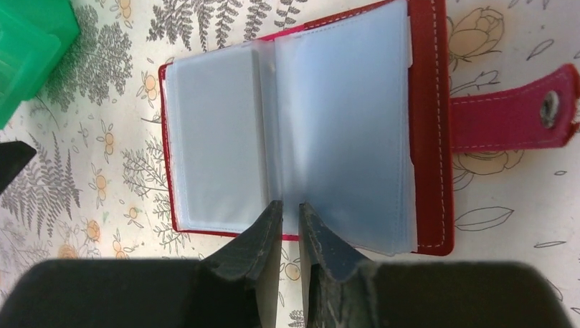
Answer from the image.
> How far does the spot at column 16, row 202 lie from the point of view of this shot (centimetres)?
Its depth is about 31.7 cm.
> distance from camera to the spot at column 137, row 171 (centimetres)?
21.7 cm from the camera.
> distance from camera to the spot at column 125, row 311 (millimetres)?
Roughly 31 mm.
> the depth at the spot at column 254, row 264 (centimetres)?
Somewhere near 7.4 cm.
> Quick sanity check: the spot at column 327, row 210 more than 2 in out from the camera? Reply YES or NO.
YES
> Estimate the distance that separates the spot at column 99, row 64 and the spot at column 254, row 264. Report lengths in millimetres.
Close to 225 mm.
